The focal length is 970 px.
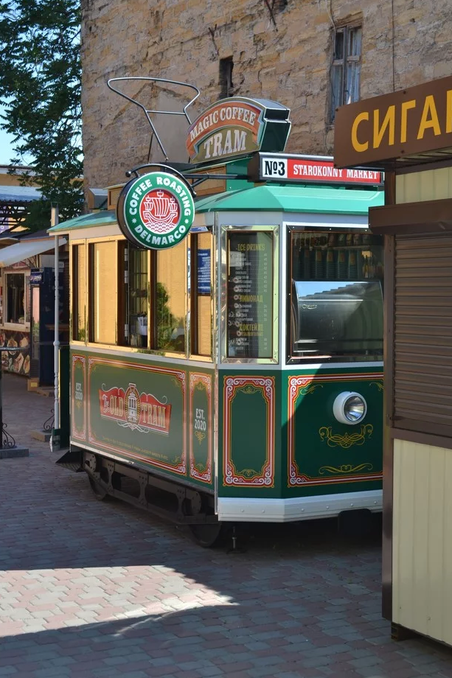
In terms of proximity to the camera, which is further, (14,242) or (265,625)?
(14,242)

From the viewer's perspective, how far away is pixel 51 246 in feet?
57.2

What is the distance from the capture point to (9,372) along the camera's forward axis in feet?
68.5

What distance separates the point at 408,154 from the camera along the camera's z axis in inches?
189

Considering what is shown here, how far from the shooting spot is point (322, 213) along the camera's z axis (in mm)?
6990

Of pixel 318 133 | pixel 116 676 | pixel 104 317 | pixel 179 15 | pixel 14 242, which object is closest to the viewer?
pixel 116 676

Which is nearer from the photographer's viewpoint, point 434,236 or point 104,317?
point 434,236

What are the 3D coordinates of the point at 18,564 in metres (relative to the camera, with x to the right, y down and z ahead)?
(-1.46, 1.59, 6.83)

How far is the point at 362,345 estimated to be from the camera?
7300mm

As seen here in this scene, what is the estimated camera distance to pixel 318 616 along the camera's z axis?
226 inches

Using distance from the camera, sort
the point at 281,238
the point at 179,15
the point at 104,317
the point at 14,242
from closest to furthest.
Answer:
the point at 281,238 → the point at 104,317 → the point at 179,15 → the point at 14,242

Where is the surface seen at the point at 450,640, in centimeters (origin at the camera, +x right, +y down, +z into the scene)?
(113, 151, 488)

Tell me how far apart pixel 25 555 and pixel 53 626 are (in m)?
1.55

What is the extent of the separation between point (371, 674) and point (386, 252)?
7.25 ft

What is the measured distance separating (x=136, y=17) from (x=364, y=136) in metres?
12.3

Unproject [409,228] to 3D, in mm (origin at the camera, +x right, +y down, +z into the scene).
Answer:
(970, -583, 5104)

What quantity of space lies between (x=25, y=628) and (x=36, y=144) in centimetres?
1716

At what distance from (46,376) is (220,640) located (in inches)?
523

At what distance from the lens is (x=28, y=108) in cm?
2132

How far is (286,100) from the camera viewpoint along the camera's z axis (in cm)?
1260

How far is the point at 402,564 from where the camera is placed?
5209 millimetres

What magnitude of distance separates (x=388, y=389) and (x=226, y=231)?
2118mm

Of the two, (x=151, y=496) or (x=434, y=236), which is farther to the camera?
(x=151, y=496)
